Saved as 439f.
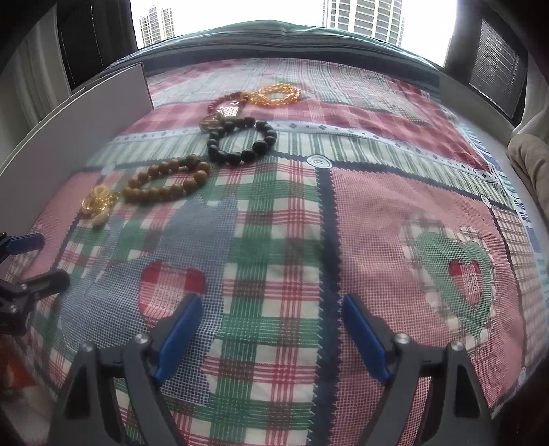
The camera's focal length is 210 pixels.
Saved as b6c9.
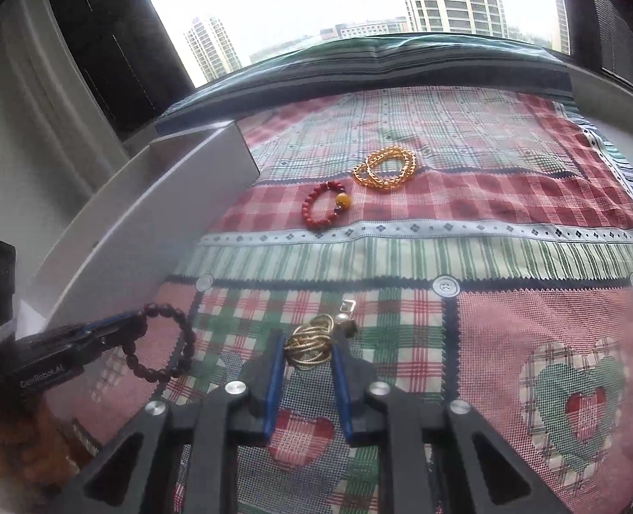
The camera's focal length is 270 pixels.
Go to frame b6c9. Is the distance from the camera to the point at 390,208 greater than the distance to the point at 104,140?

no

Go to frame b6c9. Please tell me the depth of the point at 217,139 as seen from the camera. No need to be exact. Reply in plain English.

I'd say 32 centimeters.

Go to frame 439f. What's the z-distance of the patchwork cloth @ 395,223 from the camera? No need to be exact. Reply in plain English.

Roughly 14 centimeters from the viewpoint.

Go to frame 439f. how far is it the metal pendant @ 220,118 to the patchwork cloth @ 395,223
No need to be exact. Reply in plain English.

They're about 21 centimeters apart.

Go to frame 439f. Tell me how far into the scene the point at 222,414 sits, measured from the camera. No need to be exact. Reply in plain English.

Looks like 8 centimeters.

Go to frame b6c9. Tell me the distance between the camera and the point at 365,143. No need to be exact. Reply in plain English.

I'd estimate 38 centimeters.

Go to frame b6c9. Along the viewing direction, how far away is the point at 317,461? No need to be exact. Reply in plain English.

About 14 centimeters from the camera.

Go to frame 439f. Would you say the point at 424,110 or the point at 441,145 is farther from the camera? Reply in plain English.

Probably the point at 424,110.

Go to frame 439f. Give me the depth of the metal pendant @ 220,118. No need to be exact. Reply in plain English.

It's about 22 centimeters away.

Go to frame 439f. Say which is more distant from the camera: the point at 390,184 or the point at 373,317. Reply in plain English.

Probably the point at 390,184.

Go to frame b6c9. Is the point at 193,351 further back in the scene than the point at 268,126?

no

